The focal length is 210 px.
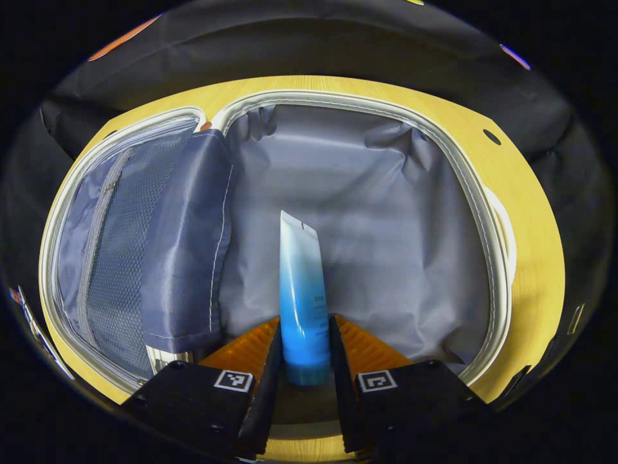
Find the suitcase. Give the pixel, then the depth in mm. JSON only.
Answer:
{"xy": [352, 213], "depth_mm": 163}

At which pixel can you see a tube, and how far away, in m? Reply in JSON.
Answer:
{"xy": [301, 289], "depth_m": 0.111}

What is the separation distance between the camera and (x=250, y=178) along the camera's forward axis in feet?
0.518

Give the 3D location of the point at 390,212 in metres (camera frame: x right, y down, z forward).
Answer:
(0.070, -0.019, 0.166)

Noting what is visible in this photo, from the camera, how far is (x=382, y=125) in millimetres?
159

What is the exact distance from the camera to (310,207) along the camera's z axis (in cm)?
16.1

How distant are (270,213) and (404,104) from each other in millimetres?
321

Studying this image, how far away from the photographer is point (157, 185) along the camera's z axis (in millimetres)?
117

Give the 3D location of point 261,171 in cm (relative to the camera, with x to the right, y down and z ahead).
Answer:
(-4.1, -5.9, 16.4)

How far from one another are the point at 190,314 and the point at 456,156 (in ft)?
0.714

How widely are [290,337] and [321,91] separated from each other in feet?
0.685

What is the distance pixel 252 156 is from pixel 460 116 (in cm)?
43.5

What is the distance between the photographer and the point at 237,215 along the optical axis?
144 millimetres

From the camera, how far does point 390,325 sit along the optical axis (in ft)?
0.424

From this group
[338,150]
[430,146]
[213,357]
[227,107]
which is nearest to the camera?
[213,357]

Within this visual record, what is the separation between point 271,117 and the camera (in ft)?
0.515

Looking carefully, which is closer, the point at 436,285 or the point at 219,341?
the point at 219,341

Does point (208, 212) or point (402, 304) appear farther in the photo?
point (402, 304)

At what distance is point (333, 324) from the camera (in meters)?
0.120
